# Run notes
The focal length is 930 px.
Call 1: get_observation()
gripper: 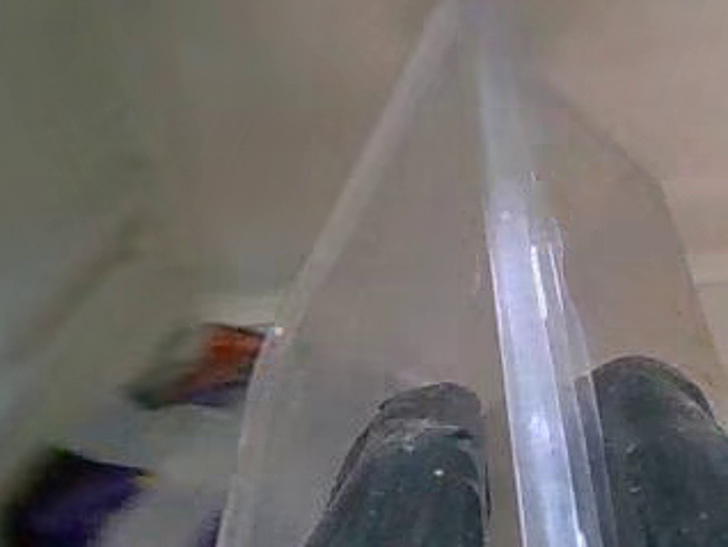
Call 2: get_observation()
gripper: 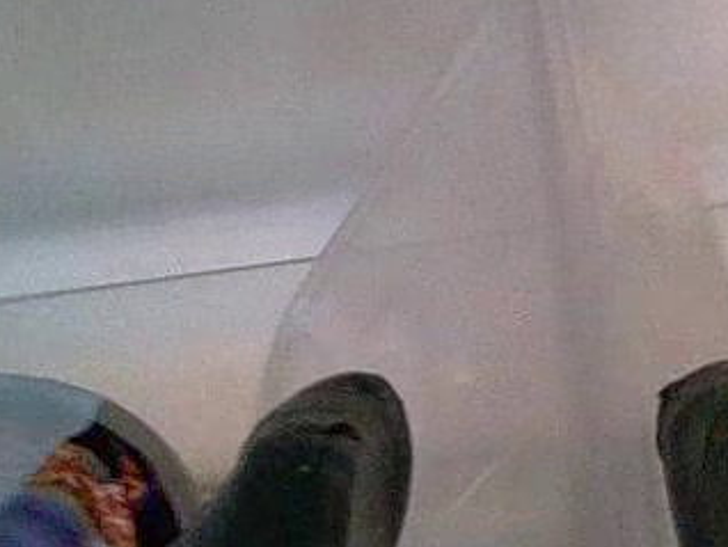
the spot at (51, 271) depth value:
29.8 cm.
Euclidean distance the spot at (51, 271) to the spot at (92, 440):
10.5 cm.
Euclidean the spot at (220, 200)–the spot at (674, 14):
13.8 cm.
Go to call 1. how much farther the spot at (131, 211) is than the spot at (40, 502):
11.5 cm.
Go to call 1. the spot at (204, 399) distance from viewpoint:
35.4 cm.
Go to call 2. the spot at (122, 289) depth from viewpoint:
29.2 cm.
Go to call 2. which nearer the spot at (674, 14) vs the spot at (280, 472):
The spot at (280, 472).
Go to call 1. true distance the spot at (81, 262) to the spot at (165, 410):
8.6 cm.
